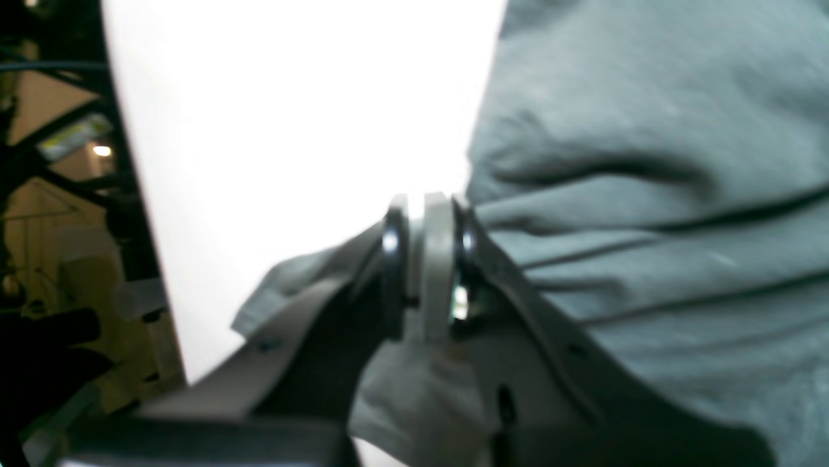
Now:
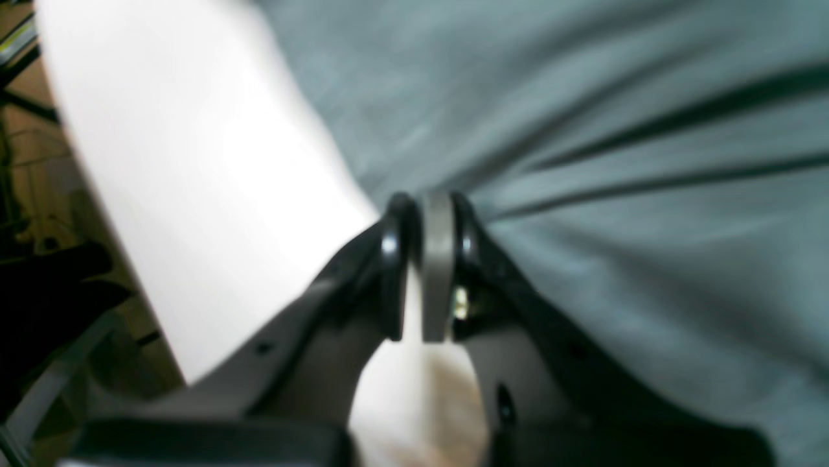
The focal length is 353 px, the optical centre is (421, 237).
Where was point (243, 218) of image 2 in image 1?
hidden
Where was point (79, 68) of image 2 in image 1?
[180, 220]
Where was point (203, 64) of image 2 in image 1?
[303, 245]
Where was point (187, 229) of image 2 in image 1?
hidden
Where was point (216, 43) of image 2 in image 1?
[319, 234]
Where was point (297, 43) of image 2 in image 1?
hidden
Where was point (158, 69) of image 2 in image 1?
[260, 239]
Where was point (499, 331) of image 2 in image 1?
on the gripper
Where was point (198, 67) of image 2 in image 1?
[299, 246]
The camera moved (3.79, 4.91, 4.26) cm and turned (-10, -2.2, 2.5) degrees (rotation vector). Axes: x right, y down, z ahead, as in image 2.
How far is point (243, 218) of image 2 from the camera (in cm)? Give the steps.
In image 1: hidden, so can't triangulate
Depth by eye: about 17.6 cm
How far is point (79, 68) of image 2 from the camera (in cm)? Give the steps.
In image 1: (180, 220)
Lens distortion: too large to triangulate
Depth by eye: about 19.2 cm
